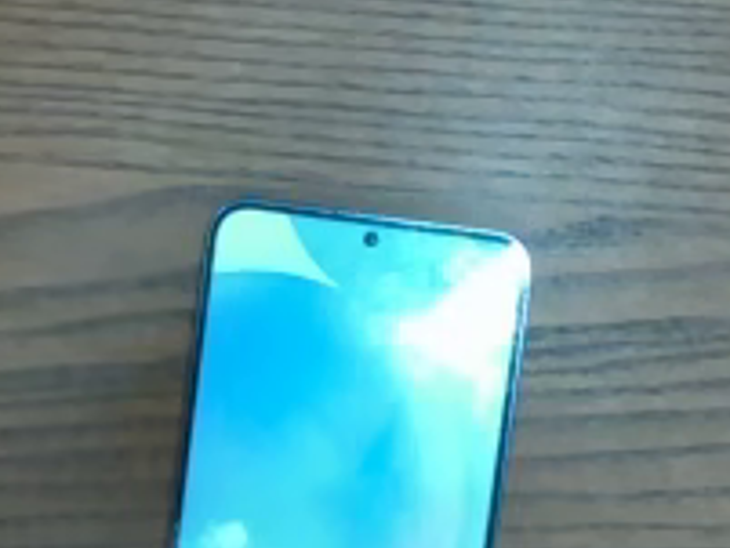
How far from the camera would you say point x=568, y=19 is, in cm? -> About 28.5 cm.
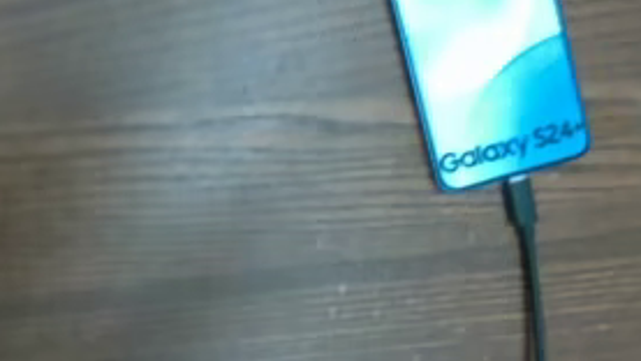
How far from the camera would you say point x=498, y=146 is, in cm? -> About 34.7 cm.
